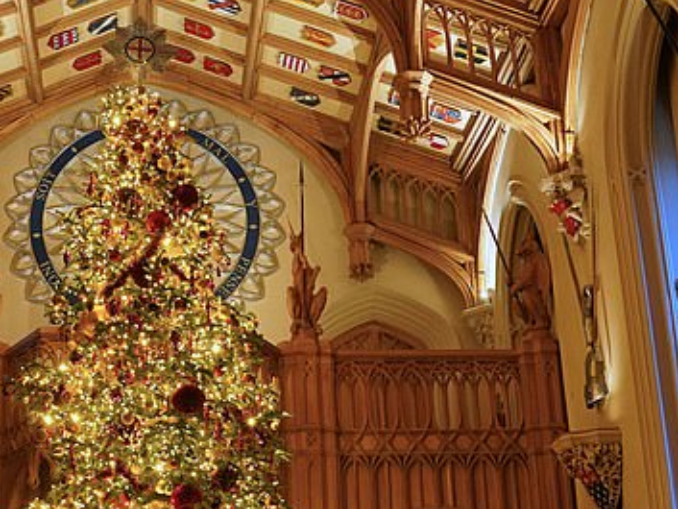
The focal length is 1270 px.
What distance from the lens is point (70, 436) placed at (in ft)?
32.2

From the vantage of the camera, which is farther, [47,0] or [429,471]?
[47,0]

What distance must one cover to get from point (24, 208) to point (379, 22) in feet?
21.5

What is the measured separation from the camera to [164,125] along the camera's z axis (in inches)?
438

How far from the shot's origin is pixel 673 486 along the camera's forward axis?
11853mm

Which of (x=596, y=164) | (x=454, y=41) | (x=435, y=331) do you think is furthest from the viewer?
(x=435, y=331)

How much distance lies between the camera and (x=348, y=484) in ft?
48.6

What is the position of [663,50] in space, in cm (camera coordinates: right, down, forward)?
(307, -194, 1301)

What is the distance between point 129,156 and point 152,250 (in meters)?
0.97

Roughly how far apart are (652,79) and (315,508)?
19.0ft

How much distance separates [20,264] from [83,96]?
9.50ft

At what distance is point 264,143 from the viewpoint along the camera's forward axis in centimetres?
1982

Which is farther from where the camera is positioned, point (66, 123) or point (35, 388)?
point (66, 123)

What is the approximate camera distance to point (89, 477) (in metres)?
9.60

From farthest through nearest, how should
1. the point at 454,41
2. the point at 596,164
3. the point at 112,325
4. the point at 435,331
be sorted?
the point at 435,331
the point at 454,41
the point at 596,164
the point at 112,325

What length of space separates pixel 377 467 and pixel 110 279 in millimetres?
5720

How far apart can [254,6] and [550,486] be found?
7.73 m

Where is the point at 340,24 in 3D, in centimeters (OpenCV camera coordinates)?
(-2, -307, 1744)

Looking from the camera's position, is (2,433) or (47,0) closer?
(2,433)

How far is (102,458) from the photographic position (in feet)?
31.5

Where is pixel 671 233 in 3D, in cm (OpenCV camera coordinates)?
(316, -18, 1290)

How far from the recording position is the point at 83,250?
10.5 meters

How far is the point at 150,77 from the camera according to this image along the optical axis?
1974 centimetres
